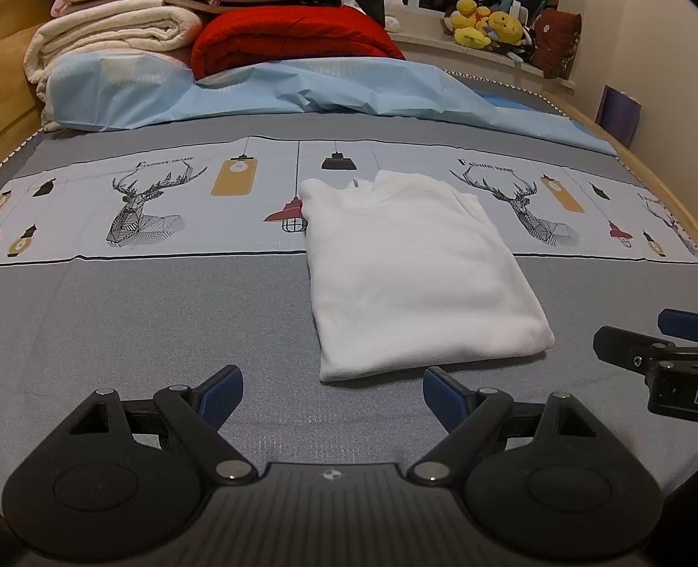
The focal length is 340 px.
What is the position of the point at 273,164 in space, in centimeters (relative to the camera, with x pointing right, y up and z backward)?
(-12.2, 19.6, -51.8)

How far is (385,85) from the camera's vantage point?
70.5cm

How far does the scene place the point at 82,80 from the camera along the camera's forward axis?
52.7cm

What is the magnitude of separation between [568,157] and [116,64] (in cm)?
118.2

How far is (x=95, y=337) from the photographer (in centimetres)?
27.5

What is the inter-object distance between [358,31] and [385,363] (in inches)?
30.59

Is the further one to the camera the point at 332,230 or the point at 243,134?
the point at 243,134

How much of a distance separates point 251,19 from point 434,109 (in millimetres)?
498

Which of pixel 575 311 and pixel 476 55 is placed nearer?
pixel 575 311

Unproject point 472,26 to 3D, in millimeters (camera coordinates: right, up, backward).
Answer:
(555, 1133, -1090)

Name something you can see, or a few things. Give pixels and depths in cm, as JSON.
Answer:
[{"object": "white garment", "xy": [412, 268], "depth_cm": 30.9}, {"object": "grey bed cover", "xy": [141, 313], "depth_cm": 30.2}]

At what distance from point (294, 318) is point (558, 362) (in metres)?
0.280

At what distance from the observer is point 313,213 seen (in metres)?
0.360

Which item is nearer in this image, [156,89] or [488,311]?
[488,311]

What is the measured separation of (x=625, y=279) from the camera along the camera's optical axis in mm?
406

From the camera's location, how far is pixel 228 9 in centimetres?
64.1

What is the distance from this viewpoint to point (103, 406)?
7.4 cm

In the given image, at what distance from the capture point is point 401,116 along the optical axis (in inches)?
28.35
